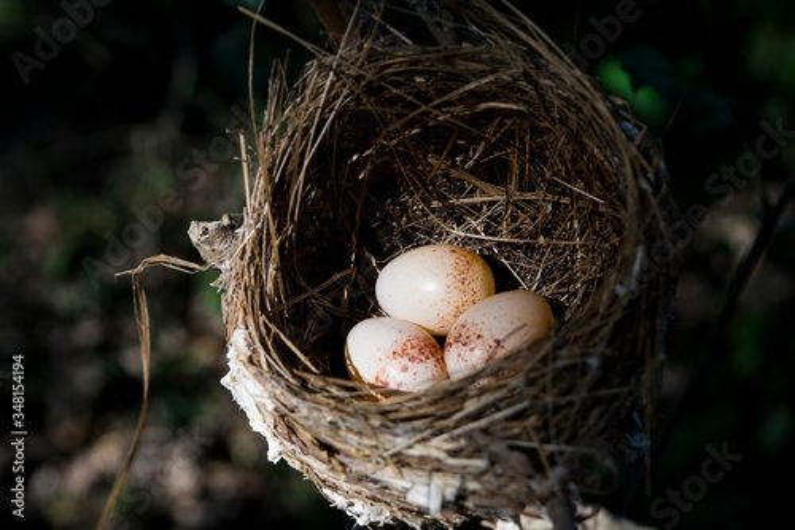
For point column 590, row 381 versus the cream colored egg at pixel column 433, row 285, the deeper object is the cream colored egg at pixel column 433, row 285.
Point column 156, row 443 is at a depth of 206 millimeters.
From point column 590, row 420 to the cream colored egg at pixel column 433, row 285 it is 37 millimeters.
